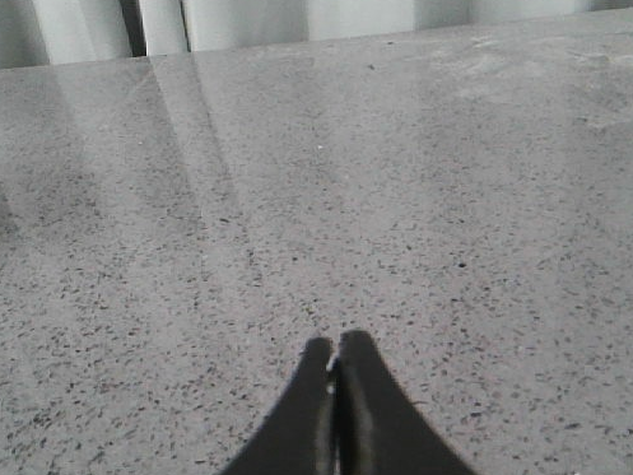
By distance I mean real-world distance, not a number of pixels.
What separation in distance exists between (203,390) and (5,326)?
11.2 cm

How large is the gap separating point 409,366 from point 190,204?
0.616ft

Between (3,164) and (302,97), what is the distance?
9.02 inches

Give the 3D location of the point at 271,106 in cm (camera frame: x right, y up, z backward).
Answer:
(-3.6, 10.6, -50.2)

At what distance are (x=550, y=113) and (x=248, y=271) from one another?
0.243 m

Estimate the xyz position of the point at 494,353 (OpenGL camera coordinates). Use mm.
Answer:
(65, -42, -228)

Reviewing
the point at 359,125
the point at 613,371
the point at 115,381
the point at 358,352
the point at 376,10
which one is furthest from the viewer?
the point at 376,10

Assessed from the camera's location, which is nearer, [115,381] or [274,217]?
[115,381]

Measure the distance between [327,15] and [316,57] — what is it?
70 mm

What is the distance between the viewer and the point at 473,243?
29.1cm

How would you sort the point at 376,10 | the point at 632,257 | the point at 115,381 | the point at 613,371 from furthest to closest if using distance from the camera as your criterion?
the point at 376,10, the point at 632,257, the point at 115,381, the point at 613,371

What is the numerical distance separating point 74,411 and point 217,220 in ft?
0.449

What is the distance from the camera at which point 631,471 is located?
18.1 cm

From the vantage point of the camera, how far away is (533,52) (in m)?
0.528

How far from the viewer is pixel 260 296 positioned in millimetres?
278

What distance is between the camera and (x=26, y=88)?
0.644m

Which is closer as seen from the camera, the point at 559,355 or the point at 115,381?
the point at 559,355

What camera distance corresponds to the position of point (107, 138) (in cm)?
48.7

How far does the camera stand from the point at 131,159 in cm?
44.1

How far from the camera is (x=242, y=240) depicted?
32.2 centimetres

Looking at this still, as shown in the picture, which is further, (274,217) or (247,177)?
(247,177)

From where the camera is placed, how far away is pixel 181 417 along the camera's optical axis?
0.223m

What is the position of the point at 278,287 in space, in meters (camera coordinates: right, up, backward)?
(-0.017, -0.022, -0.282)
